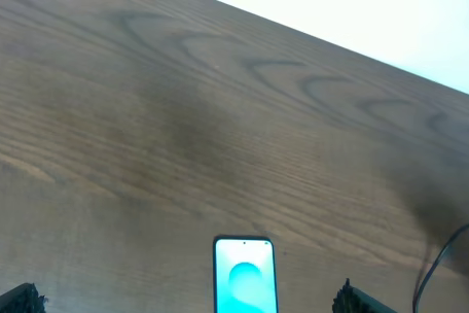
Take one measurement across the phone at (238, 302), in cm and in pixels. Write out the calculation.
Actual span ≈ 7.4 cm
Edges: (215, 303), (277, 302)
Span in pixels = √((277 - 215)² + (303 - 302)²) = 62 px
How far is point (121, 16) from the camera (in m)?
0.466
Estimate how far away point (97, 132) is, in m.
0.405
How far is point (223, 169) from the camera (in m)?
0.432
